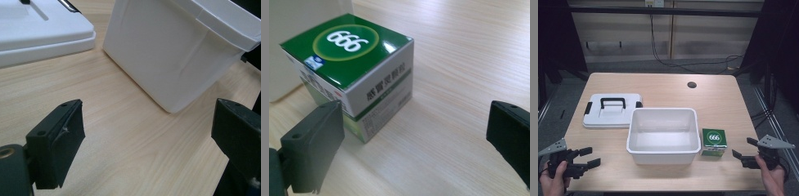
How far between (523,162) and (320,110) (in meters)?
0.092

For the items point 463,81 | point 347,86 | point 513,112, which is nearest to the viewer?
point 513,112

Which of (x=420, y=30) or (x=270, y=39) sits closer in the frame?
(x=270, y=39)

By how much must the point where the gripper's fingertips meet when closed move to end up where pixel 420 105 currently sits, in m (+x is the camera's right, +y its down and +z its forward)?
(0.016, 0.001, 0.087)

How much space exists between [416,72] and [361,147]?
118 millimetres

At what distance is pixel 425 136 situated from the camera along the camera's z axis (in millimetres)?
174

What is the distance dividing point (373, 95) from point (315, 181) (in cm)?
7.9

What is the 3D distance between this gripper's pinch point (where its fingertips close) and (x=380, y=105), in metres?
0.050

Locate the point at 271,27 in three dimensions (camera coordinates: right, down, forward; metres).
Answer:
(-0.120, -0.066, 0.164)

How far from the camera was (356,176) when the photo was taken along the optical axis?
0.152 metres

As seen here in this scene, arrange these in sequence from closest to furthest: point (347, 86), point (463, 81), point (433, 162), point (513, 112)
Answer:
point (513, 112)
point (347, 86)
point (433, 162)
point (463, 81)

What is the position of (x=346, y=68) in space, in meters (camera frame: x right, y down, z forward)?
(-0.038, -0.021, 0.126)

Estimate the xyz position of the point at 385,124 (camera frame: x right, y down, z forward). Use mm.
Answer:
(-14, 28, 184)

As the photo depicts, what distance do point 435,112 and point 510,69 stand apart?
127mm

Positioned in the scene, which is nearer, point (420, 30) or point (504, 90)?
point (504, 90)

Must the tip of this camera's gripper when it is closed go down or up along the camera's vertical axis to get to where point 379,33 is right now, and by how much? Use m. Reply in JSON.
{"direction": "up", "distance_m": 0.063}

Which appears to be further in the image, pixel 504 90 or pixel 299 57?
pixel 504 90

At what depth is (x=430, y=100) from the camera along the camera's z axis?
8.00 inches

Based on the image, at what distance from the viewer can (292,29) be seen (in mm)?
181

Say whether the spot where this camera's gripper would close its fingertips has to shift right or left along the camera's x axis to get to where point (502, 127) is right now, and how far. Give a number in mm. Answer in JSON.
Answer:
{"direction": "right", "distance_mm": 41}

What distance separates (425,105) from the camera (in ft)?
0.653

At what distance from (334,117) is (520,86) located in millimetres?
220

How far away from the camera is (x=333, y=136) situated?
84mm

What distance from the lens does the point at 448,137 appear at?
17.3 centimetres

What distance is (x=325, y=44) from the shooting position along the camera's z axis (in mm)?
146

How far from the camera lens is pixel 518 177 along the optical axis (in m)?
0.149

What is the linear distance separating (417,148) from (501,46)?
0.208 metres
